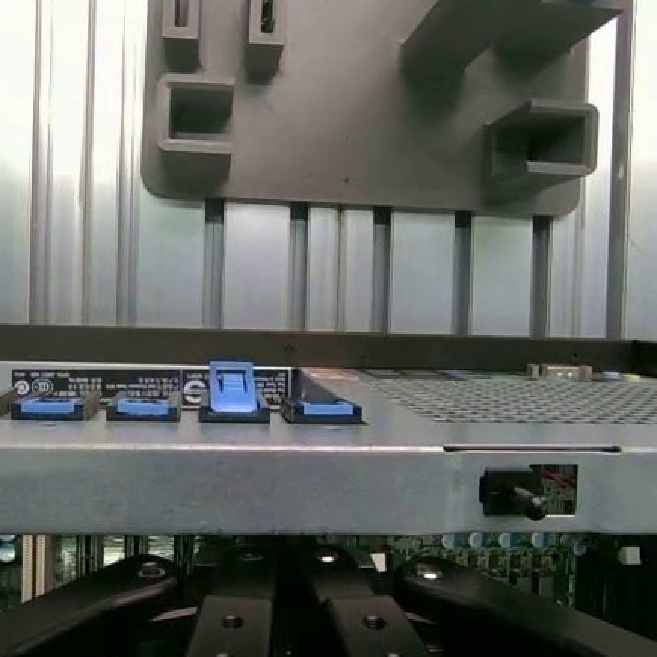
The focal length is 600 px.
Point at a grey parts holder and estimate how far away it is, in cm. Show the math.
Position in the image: (314, 38)
Endpoints: (147, 70), (583, 86)
Size in pixels = √((583 - 147)² + (86 - 70)²) = 436 px
Real size ≈ 20.8 cm
Depth = focal length × real size / size in pixels = 600 × 20.8 / 436 = 28.6 cm
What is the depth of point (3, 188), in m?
0.268
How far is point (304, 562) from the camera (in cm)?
10.9
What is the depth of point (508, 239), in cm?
28.8
